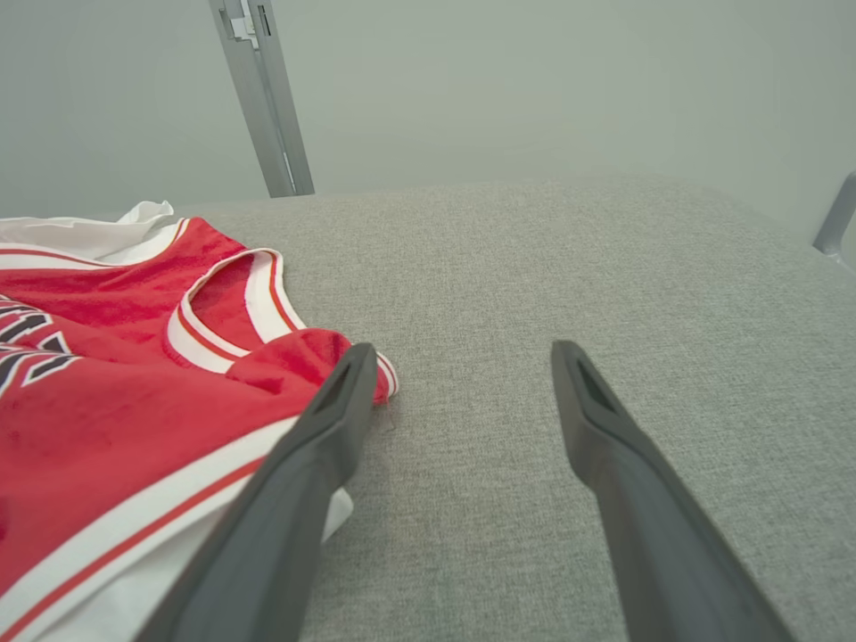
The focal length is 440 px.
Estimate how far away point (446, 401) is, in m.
0.203
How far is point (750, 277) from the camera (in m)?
0.280
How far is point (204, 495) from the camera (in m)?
0.120
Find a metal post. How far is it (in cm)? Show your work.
Location: (259, 98)
Endpoints: (240, 102), (290, 89)
Size in the image = sqrt((290 - 240)^2 + (102 - 89)^2) = 52 px
Actual size ≈ 7.4 cm
Distance = focal length * actual size / size in the image = 440 * 7.4 / 52 = 62.6 cm
